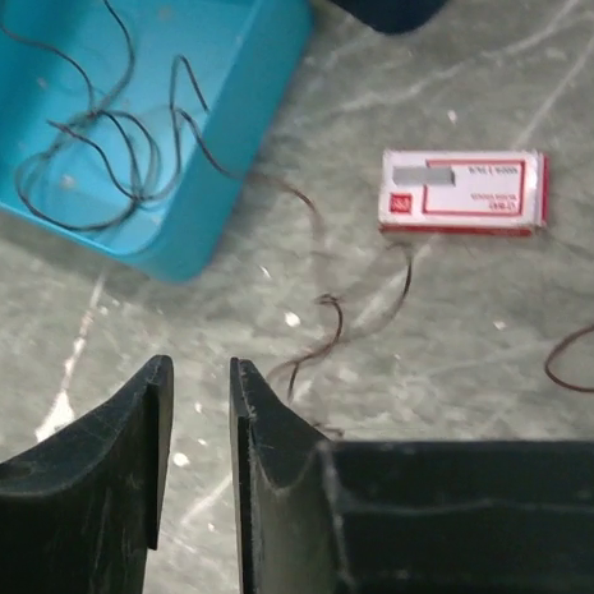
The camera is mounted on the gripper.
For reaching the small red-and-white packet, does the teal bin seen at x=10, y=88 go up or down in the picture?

Down.

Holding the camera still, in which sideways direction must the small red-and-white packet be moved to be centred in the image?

Left.

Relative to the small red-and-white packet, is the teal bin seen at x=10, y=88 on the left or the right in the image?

Left.

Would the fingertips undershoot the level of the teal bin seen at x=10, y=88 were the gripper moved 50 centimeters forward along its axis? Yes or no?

No.

